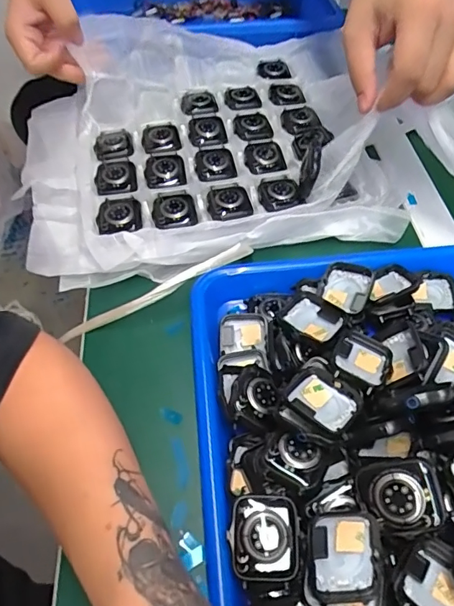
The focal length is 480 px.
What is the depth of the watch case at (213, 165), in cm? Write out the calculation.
Edges: (195, 165), (235, 165)
True size ≈ 3.9 cm
Apparent size = 235 - 195 = 40 px
Distance from the camera = focal length × true size / apparent size = 480 × 3.9 / 40 = 46.8 cm
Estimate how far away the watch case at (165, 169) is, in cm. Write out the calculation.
Edges: (144, 171), (185, 171)
True size ≈ 4.0 cm
Apparent size = 185 - 144 = 41 px
Distance from the camera = focal length × true size / apparent size = 480 × 4.0 / 41 = 46.8 cm
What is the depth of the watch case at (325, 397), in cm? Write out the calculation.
Edges: (288, 384), (352, 423)
True size ≈ 4.6 cm
Apparent size = √((352 - 288)² + (423 - 384)²) = 75 px
Distance from the camera = focal length × true size / apparent size = 480 × 4.6 / 75 = 29.4 cm
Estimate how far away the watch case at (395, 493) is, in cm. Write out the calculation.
Edges: (357, 496), (442, 496)
True size ≈ 4.5 cm
Apparent size = 442 - 357 = 85 px
Distance from the camera = focal length × true size / apparent size = 480 × 4.5 / 85 = 25.4 cm
